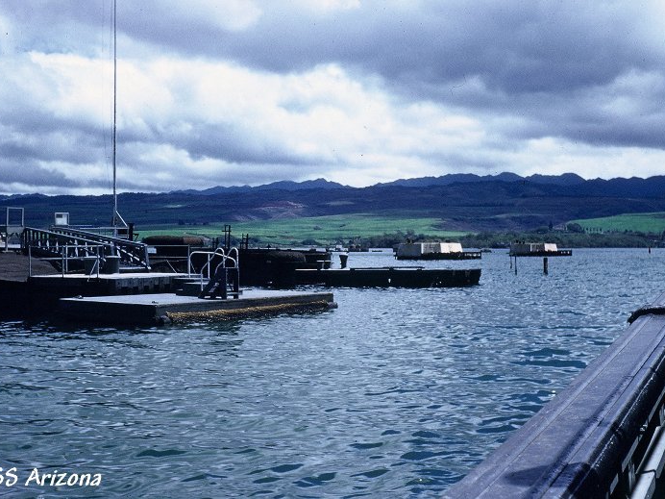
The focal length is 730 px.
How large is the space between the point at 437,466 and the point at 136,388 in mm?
8406

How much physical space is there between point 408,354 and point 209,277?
472 inches

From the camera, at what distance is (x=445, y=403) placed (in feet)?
51.5

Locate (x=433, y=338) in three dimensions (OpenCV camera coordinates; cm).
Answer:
(400, 353, 2882)

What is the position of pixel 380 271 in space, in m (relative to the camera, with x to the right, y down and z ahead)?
(4.27, 1.99, 65.52)

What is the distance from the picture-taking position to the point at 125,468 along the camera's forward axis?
10861mm

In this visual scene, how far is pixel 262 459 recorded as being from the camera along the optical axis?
11395mm

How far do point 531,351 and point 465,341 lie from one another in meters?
3.31

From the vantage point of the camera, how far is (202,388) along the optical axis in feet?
55.3

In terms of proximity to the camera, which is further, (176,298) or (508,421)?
(176,298)

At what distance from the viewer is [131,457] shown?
1142cm

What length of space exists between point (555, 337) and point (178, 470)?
22276mm

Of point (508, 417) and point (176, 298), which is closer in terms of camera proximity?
point (508, 417)

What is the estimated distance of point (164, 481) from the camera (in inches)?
405

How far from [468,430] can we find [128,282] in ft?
70.5

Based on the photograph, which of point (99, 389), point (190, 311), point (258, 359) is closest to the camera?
point (99, 389)

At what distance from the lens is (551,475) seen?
292 cm

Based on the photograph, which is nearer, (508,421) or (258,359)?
(508,421)

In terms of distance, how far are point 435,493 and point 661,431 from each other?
512 cm

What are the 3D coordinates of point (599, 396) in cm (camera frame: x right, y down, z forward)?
(141, 78, 386)

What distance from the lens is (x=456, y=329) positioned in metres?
32.6

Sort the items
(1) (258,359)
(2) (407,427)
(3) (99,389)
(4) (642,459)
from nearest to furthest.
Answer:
(4) (642,459)
(2) (407,427)
(3) (99,389)
(1) (258,359)

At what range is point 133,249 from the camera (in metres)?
41.7
